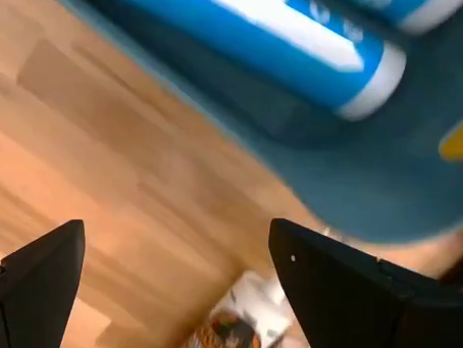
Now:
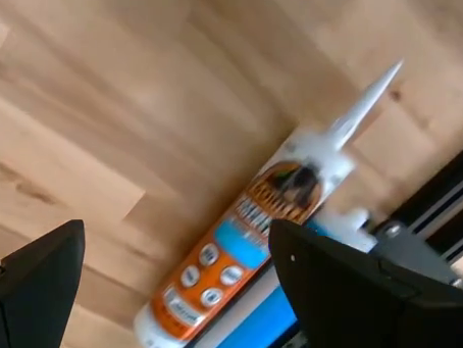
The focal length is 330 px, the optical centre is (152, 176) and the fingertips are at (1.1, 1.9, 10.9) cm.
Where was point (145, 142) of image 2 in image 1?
[108, 280]
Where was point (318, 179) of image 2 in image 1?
[255, 332]
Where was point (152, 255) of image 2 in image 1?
out of view
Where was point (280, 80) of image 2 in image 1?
[227, 231]
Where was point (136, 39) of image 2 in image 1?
[95, 202]
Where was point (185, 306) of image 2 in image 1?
out of view
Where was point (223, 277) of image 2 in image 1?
out of view
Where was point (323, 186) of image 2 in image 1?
[260, 339]
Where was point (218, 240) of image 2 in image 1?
out of view
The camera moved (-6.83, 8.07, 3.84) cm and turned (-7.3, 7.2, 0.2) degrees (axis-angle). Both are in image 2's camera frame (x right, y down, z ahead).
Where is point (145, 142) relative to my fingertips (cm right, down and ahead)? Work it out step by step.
Match in image 1: (108, 280)
Lens distortion: small
With the camera's turn undone = (108, 280) rotated by (7.3, -7.2, -0.2) degrees = (67, 237)
Shift in y = 237 - 142 = 95 px
Pixels from centre = 237 - 176 = 61 px
Depth = (focal length * move down - pixels from centre * move ahead) / shift = (330 * 8.07 - 61 * 3.84) / 95 = (2663.1 - 234.24) / 95 = 2428.86 / 95 = 25.6 cm
Right of the camera = (x - centre x) * depth / focal length = (145 - 152) * 25.6 / 330 = -0.5 cm
Down from the camera = (y - centre y) * depth / focal length = (142 - 176) * 25.6 / 330 = -2.6 cm
From the fingertips = (right, down, depth) - fingertips = (-0.5, -2.6, 25.6) - (1.1, 1.9, 10.9) = (-1.6, -4.5, 14.7) cm
If I closed now, would that point be between the fingertips? no
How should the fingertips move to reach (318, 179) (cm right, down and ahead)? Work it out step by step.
Match in image 1: (255, 332)
Lens distortion: small
With the camera's turn undone = (255, 332) rotated by (7.3, -7.2, -0.2) degrees = (208, 279)
Shift in x = 208 - 318 = -110 px
Pixels from centre = 208 - 152 = 56 px
Depth = (focal length * move right - pixels from centre * move ahead) / shift = (330 * (-6.83) - 56 * 3.84) / (-110) = (-2253.9 - 215.04) / (-110) = -2468.94 / (-110) = 22.4 cm
Right of the camera = (x - centre x) * depth / focal length = (318 - 152) * 22.4 / 330 = 11.3 cm
Down from the camera = (y - centre y) * depth / focal length = (179 - 176) * 22.4 / 330 = 0.2 cm
From the fingertips = (right, down, depth) - fingertips = (11.3, 0.2, 22.4) - (1.1, 1.9, 10.9) = (10.2, -1.7, 11.5) cm
If I closed now, would that point be between the fingertips? no
